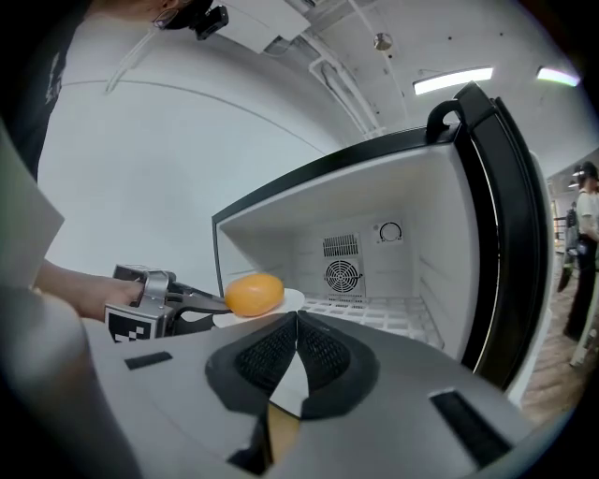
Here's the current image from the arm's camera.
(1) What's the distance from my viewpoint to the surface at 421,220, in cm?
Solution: 17.7
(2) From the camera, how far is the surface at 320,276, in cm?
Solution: 36.0
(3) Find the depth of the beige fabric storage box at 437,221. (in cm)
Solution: Can't see any beige fabric storage box.
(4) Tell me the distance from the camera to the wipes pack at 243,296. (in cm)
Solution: No wipes pack in this image.
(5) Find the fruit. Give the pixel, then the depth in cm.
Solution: 255,292, 18.2 cm
